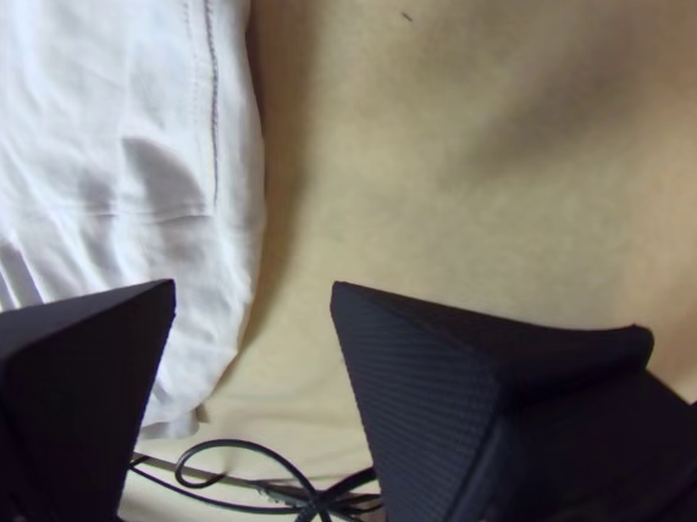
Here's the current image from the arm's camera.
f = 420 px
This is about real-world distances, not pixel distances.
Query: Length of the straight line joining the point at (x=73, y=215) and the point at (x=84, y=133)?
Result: Somewhere around 4.5 cm.
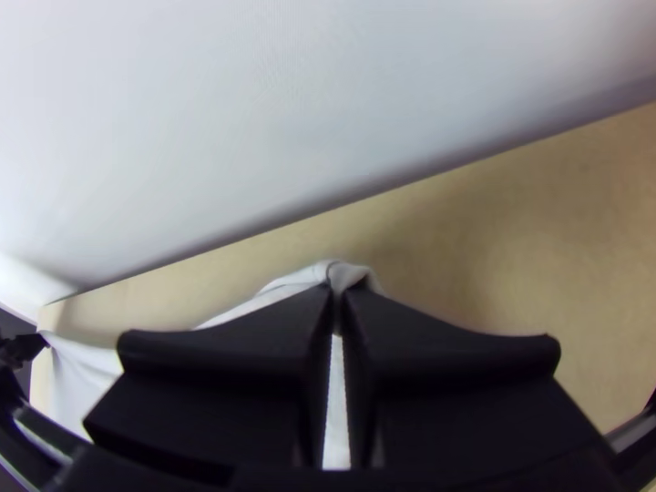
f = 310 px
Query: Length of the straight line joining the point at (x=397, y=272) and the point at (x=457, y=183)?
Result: Somewhere around 5.9 cm.
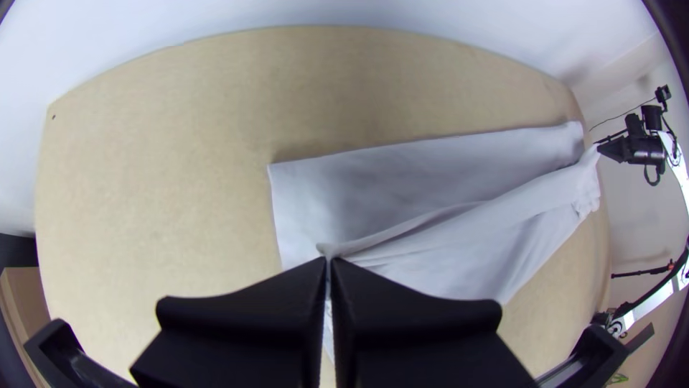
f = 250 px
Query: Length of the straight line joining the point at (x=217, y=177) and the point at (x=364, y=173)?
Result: Somewhere around 11.8 cm.
